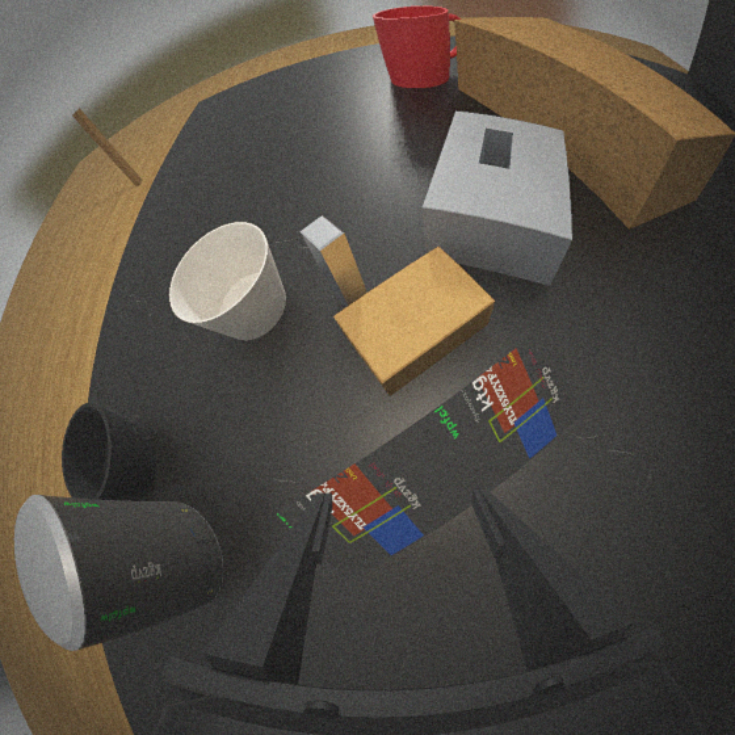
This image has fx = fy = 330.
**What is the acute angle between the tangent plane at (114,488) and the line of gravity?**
around 3 deg

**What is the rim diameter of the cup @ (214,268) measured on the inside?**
around 69 mm

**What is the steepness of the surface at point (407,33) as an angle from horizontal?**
around 89 deg

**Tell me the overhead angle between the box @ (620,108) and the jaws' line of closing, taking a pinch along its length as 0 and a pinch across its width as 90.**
around 66 deg

